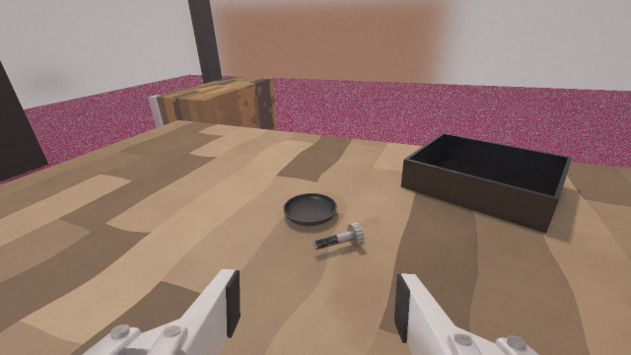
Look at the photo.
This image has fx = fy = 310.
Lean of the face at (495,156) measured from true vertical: 0°
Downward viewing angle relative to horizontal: 27°
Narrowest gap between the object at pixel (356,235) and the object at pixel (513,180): 10.5 cm
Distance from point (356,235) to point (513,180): 21.3 cm
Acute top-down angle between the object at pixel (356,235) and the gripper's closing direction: 22°
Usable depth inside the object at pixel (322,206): 0.7 cm
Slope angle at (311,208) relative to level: 0°
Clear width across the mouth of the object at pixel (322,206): 4.8 cm
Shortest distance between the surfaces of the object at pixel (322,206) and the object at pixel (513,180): 8.6 cm
